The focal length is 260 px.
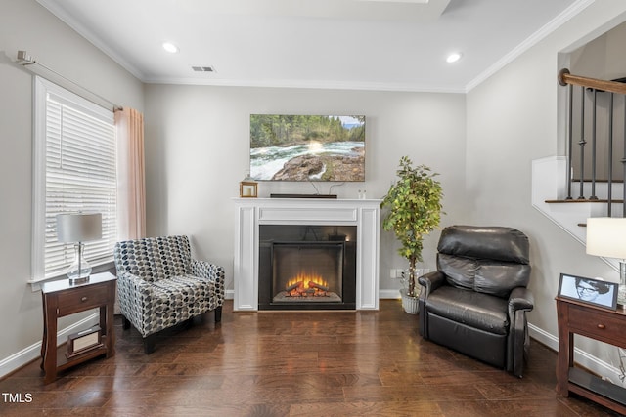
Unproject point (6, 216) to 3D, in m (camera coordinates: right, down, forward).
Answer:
(-2.23, 0.06, 1.89)

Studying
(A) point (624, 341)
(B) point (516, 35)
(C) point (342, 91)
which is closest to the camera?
(A) point (624, 341)

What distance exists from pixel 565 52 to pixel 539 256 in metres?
1.83

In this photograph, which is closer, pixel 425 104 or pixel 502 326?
pixel 502 326

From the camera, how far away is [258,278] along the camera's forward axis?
3.13 metres

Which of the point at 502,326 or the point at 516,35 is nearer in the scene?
the point at 502,326

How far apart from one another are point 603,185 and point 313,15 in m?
2.89

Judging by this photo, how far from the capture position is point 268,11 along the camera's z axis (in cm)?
211

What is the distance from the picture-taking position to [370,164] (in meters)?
3.53

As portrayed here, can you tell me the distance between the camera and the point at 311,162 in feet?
11.2

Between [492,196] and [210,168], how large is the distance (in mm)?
3527

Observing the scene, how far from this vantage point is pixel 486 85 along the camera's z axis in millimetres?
3201

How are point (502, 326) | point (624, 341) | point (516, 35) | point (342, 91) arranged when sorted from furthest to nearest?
point (342, 91) → point (516, 35) → point (502, 326) → point (624, 341)

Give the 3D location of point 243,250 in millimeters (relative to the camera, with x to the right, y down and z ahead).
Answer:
(-839, 504, 3123)

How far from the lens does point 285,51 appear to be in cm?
275

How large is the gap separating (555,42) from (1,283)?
15.9ft

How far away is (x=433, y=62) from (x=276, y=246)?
2.82m

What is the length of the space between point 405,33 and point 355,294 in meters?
2.81

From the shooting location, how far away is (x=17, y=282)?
6.46ft

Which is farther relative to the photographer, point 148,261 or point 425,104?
point 425,104

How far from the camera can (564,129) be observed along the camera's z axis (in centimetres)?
230

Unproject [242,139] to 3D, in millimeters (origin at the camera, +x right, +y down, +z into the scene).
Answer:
(-937, -917, 3439)

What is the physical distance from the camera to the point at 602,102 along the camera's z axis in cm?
245
